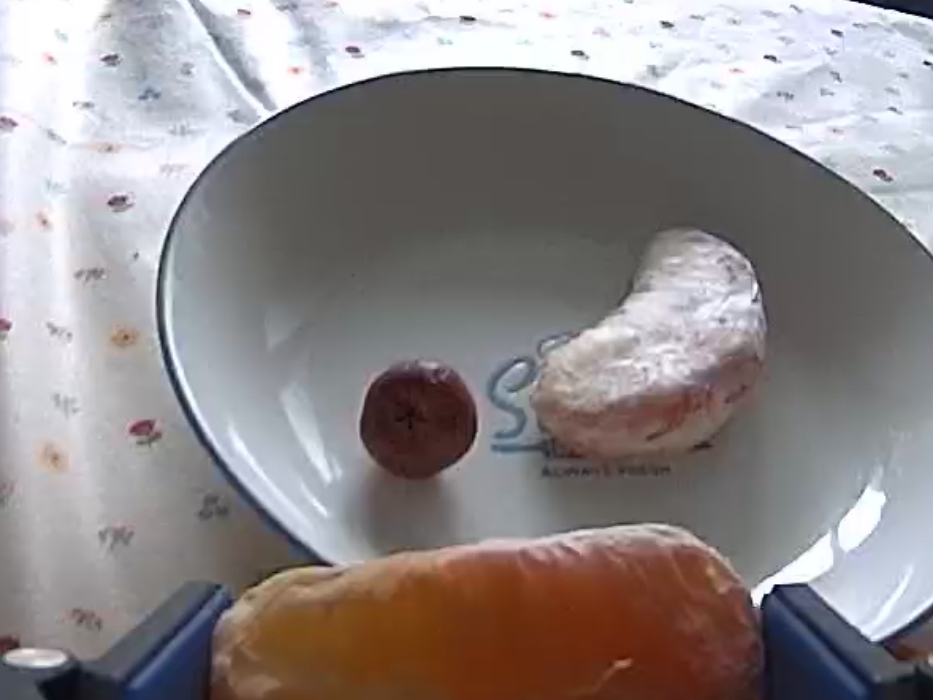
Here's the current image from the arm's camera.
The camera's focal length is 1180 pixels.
In a horizontally flipped copy of this photo, is the small dark red fruit seen at (418, 420) to the right or left of the pale peeled citrus wedge?
Options: left | right
right
Which direction should a lid resting on the pale peeled citrus wedge be shifted in the image to cover the small dark red fruit seen at (418, 420) instead, left or right?
Options: right | left
left
With 12 o'clock as straight ahead, which is closer to the direction of the white bowl seen at (233, 219) for a viewer in front of the camera looking back at it: 9 o'clock or 3 o'clock?
Options: 3 o'clock | 9 o'clock
3 o'clock
